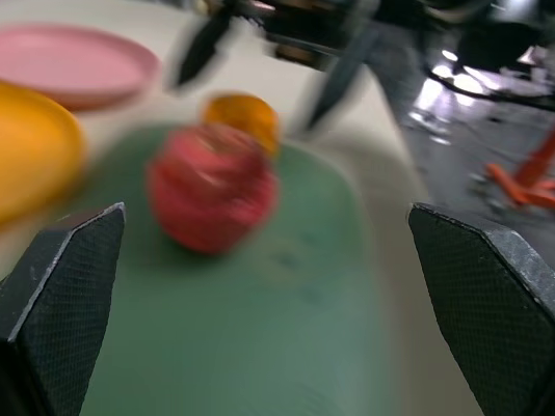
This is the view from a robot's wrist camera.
The physical width of the apple near (x=210, y=186) comes out to 7.4 centimetres.
In this image, the depth of the apple near (x=210, y=186) is roughly 21.9 centimetres.
